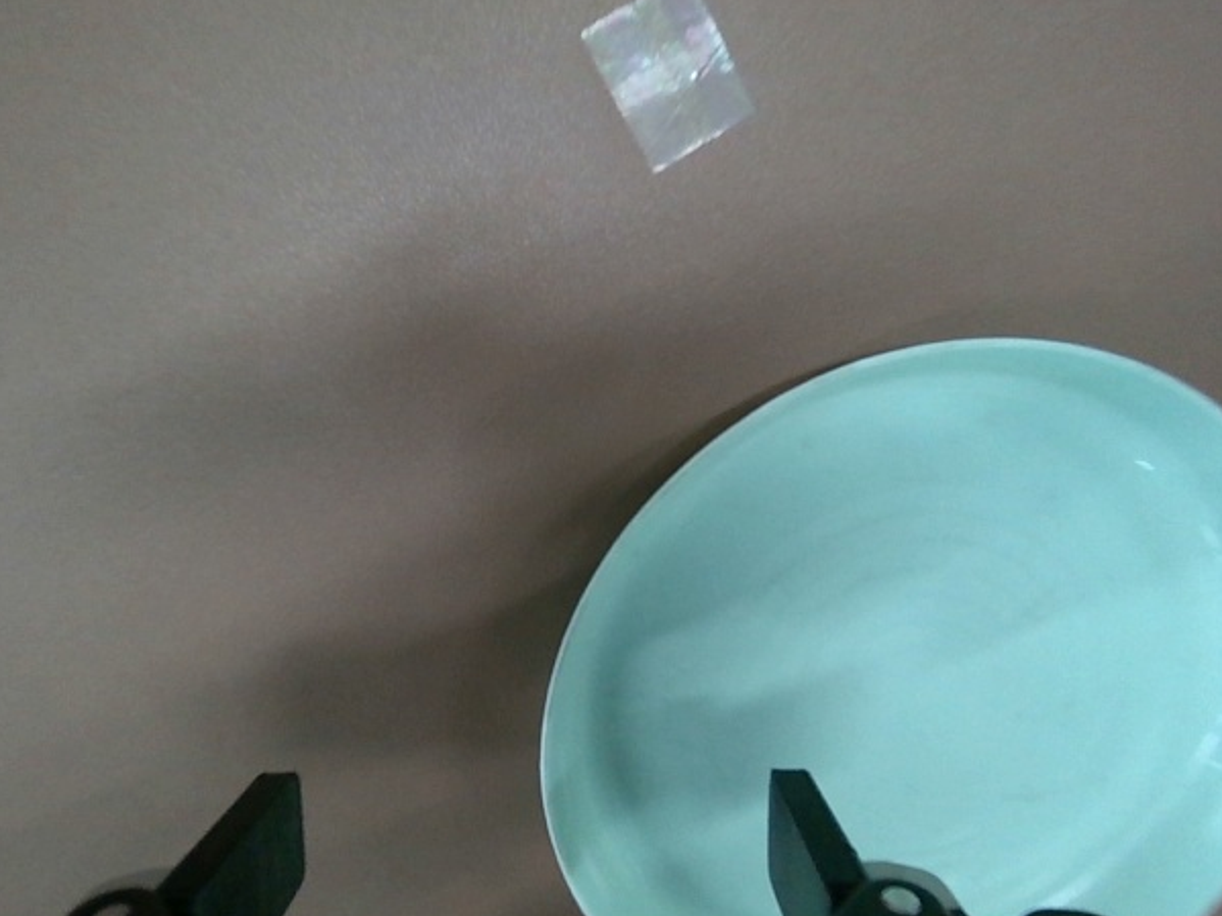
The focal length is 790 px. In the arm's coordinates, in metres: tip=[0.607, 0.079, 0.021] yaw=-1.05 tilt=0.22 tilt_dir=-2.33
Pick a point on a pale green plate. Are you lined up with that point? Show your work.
Pale green plate: pixel (935, 584)
Going straight down, the gripper lands at: (535, 752)
Error right in the image: about 0.095 m
Error up in the image: about 0.029 m
Image right, in the arm's axes = (cos(yaw), sin(yaw)) = (cos(-1.05), sin(-1.05)) = (0.498, -0.867)
Image up, in the arm's axes = (-sin(yaw), cos(yaw)) = (0.867, 0.498)
Move = error right * image right + error up * image up = 0.095 * (0.498, -0.867) + 0.029 * (0.867, 0.498) = (0.072, -0.068) m
Target = tip + move = (0.607, 0.079) + (0.072, -0.068) = (0.679, 0.011) m
Distance to move = sqrt(0.072^2 + (-0.068)^2) = 0.099 m
Lined up (within 0.02 m)? 0.099 >= 0.02, so no
